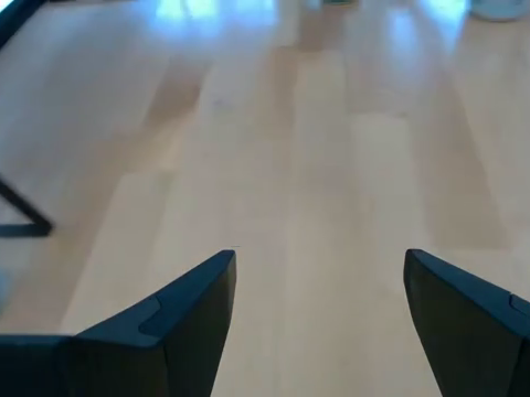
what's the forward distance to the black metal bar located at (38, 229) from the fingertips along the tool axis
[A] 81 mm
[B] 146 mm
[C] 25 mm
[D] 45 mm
B

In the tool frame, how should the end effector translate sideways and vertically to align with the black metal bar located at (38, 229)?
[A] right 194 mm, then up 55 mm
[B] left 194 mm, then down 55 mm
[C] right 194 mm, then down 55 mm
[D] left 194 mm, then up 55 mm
B

